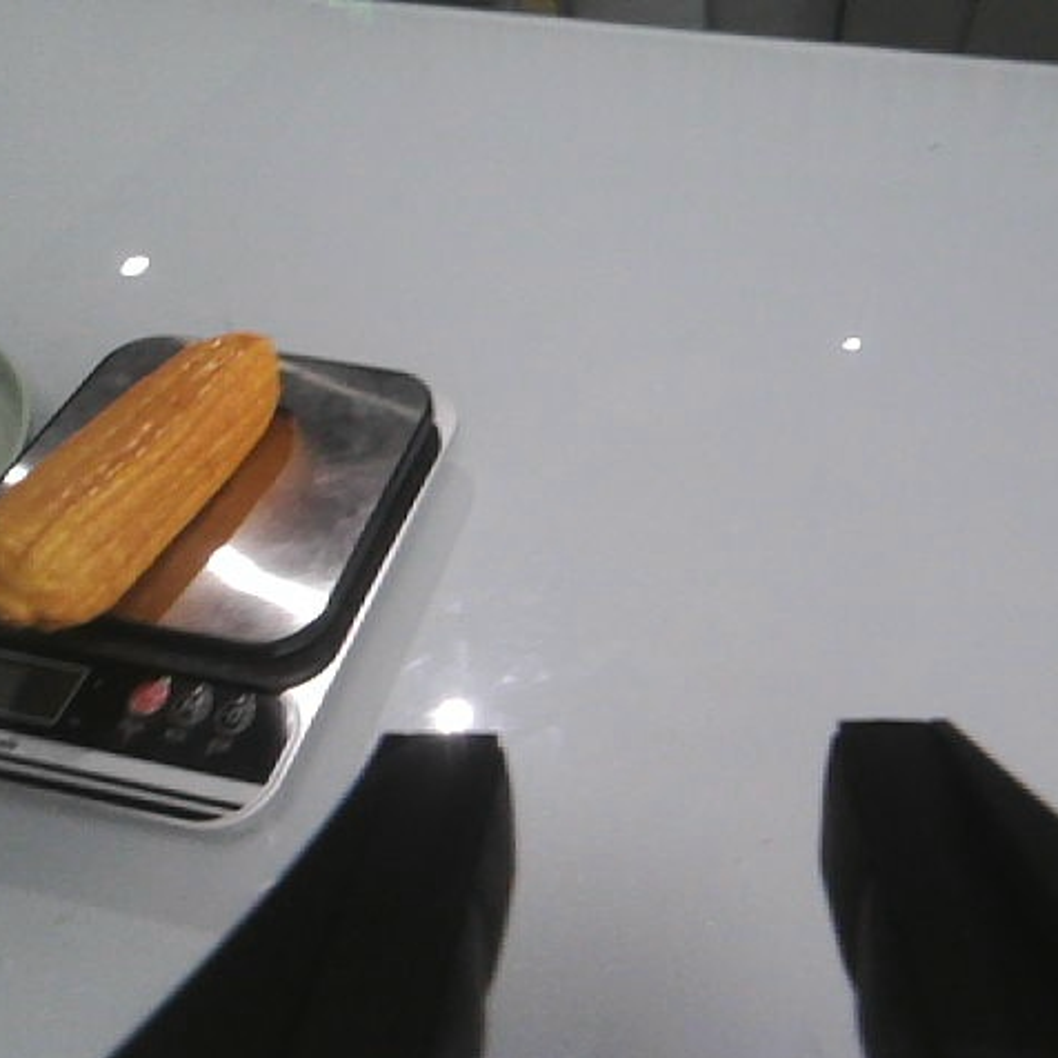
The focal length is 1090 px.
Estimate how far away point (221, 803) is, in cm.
32.4
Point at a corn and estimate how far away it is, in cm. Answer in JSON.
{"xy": [67, 539], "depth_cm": 32.9}
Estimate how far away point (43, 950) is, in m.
0.317
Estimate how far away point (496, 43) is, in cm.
74.4
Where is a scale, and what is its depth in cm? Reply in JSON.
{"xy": [167, 710], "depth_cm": 34.5}
